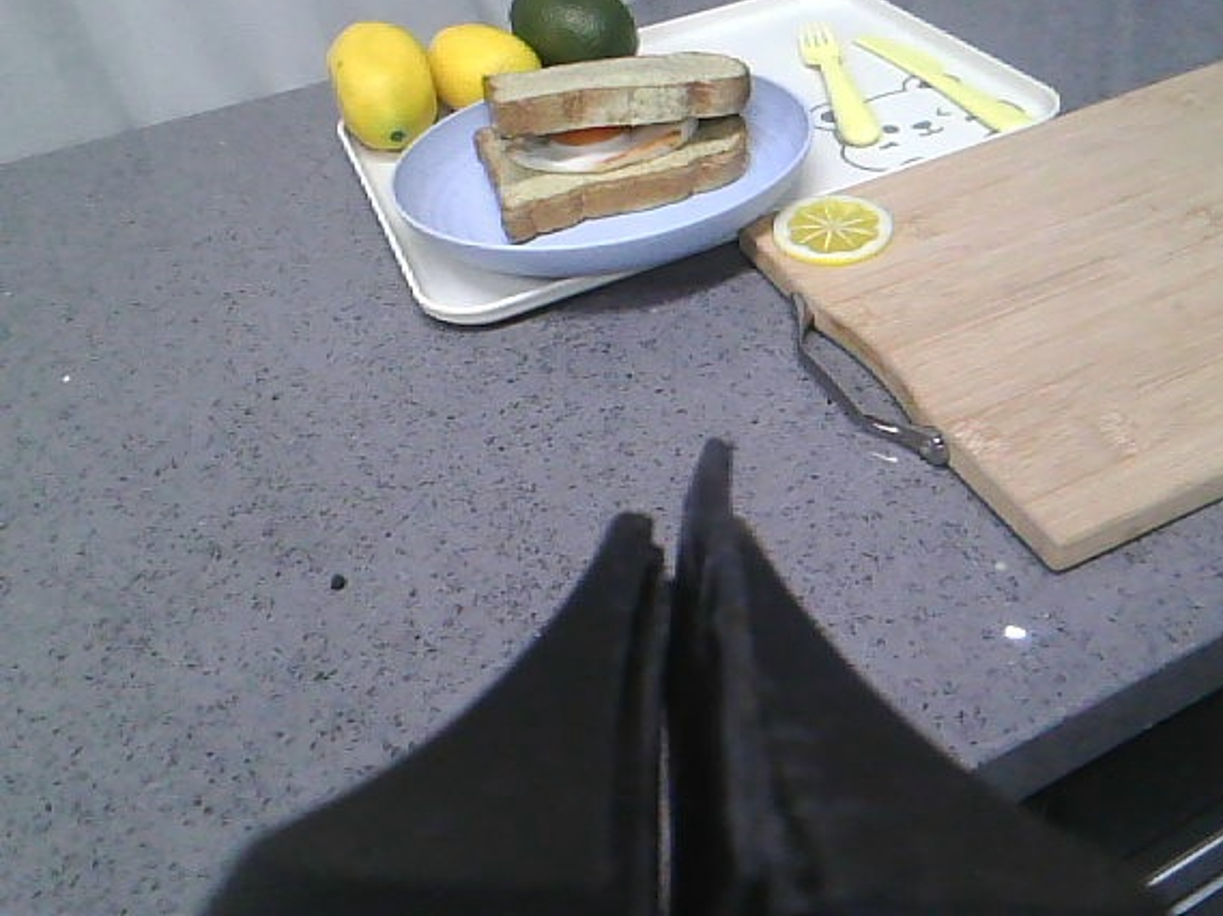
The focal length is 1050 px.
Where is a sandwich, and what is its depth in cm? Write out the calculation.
Position in the image: (632, 132)
Edges: (482, 162), (744, 124)
Span in pixels = √((744 − 482)² + (162 − 124)²) = 265 px
True span ≈ 14.2 cm
Depth = focal length × true span / span in pixels = 1050 × 14.2 / 265 = 56.3 cm
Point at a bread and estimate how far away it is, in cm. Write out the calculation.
Position in the image: (538, 201)
Edges: (495, 185), (742, 172)
Span in pixels = √((742 − 495)² + (185 − 172)²) = 247 px
True span ≈ 12.8 cm
Depth = focal length × true span / span in pixels = 1050 × 12.8 / 247 = 54.4 cm
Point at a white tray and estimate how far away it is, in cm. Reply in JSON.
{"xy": [757, 29], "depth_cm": 74.5}
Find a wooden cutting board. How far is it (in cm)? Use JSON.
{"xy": [1120, 293], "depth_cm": 45.0}
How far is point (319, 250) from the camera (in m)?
0.571
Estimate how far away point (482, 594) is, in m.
0.377
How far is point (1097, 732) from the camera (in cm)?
33.0
